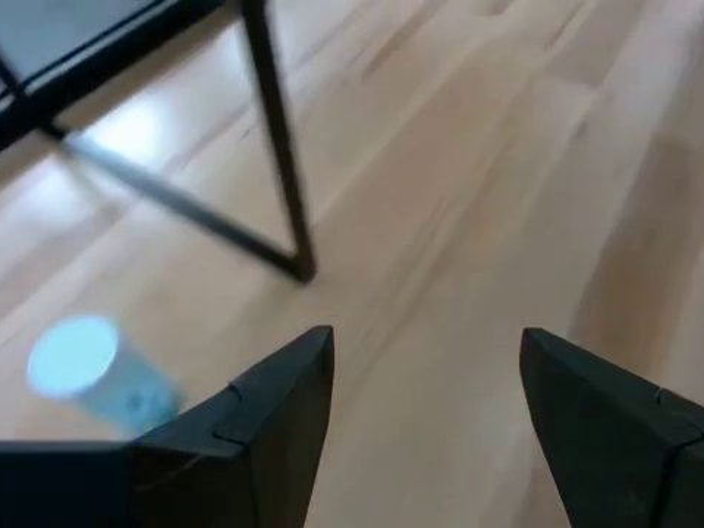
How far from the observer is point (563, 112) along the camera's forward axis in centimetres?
29.0

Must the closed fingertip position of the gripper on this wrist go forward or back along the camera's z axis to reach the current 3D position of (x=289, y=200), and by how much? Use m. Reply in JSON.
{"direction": "forward", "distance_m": 0.069}

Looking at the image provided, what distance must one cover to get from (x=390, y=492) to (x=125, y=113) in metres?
0.262

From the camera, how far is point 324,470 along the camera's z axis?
0.185 m

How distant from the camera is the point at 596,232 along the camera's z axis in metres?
0.239

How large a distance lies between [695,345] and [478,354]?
10.1 cm

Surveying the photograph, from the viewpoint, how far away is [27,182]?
27.0 centimetres

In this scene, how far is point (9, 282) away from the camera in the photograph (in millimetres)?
236

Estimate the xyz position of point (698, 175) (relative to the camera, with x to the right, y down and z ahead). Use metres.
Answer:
(0.201, -0.052, 0.257)

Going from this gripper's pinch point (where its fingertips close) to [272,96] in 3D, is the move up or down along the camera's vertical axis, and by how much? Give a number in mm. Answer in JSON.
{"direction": "up", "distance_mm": 68}

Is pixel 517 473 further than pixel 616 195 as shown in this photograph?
No

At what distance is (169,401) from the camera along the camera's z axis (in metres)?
0.194

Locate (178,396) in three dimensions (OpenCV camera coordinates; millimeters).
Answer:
(-71, 55, 201)

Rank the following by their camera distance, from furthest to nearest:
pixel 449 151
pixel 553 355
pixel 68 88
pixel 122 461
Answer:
1. pixel 68 88
2. pixel 449 151
3. pixel 553 355
4. pixel 122 461

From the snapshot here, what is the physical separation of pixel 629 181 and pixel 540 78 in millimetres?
98

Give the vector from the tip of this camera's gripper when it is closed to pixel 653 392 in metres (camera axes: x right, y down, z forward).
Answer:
(0.028, 0.000, -0.038)

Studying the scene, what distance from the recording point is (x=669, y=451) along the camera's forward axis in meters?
0.057

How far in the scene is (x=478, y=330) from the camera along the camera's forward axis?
21.3 cm

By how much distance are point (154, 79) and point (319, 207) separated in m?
0.152

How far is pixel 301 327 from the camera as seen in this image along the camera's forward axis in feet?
0.714

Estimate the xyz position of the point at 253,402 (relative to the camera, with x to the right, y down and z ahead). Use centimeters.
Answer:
(-1.4, 2.0, 6.9)

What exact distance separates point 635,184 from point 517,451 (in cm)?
16.9

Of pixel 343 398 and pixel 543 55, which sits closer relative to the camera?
pixel 343 398

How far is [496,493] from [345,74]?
261 millimetres

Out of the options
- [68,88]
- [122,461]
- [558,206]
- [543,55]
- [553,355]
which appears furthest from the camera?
[543,55]

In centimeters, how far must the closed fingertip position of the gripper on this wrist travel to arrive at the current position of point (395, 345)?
10.4

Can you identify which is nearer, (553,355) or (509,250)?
(553,355)
